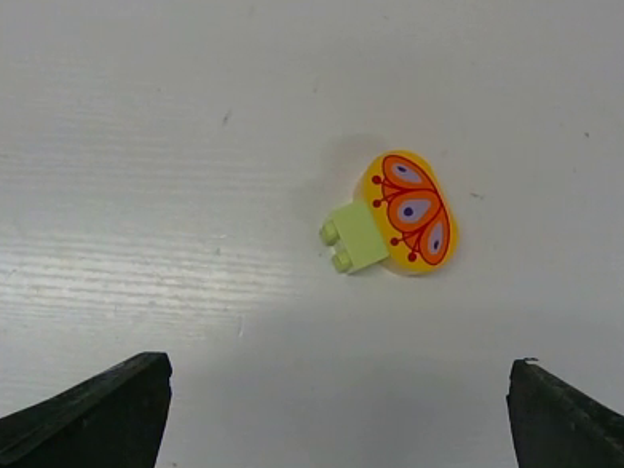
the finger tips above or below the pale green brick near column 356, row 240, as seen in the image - Below.
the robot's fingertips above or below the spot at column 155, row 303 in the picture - Below.
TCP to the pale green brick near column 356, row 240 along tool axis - 0.140 metres.
